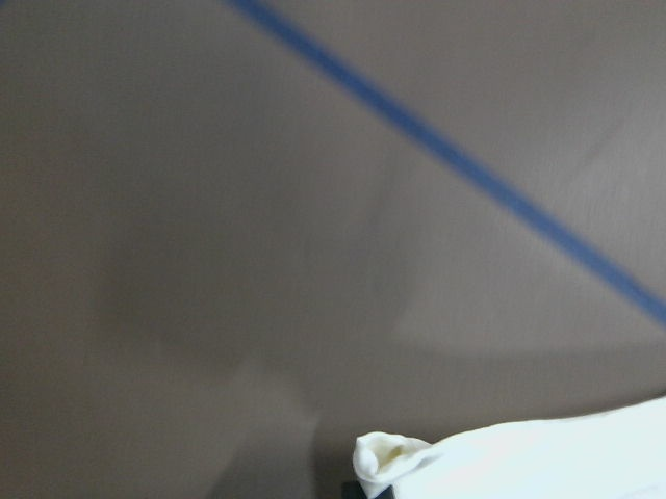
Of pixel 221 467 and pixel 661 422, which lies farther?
pixel 661 422

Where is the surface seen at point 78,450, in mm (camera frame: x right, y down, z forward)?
(-100, 78, 188)

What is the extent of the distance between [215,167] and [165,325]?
0.070 metres

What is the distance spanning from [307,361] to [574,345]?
4.75 inches

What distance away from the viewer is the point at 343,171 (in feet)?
0.708

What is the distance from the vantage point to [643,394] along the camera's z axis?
219 millimetres

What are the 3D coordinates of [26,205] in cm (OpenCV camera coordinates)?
(-12.6, -1.9, 19.8)

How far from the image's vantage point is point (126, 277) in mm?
199

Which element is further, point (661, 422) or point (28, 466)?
point (661, 422)

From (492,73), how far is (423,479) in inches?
7.23

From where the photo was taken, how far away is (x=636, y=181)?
0.232m

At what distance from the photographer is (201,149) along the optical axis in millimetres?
209

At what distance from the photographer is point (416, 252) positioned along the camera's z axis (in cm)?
21.5

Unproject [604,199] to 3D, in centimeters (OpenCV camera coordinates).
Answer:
(12.8, -2.5, 22.9)

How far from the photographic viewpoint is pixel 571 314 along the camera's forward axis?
0.219 metres

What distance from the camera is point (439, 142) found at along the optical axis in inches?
8.76

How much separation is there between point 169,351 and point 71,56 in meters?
0.133

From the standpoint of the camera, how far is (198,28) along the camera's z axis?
0.215m

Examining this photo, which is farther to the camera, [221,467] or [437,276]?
[437,276]

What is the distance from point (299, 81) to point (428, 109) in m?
0.061

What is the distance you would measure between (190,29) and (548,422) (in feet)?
0.767
